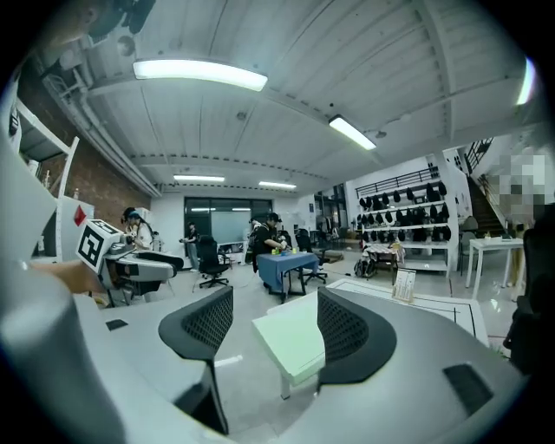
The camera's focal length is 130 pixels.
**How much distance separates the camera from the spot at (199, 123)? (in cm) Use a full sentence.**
The spot at (199, 123) appears at a camera distance of 160 centimetres.

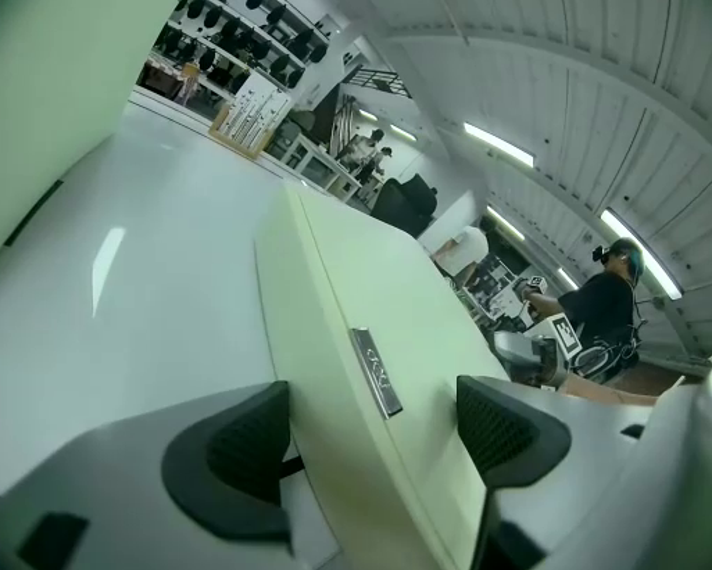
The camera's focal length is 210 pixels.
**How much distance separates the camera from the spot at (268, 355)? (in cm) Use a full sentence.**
The spot at (268, 355) appears at a camera distance of 13 centimetres.

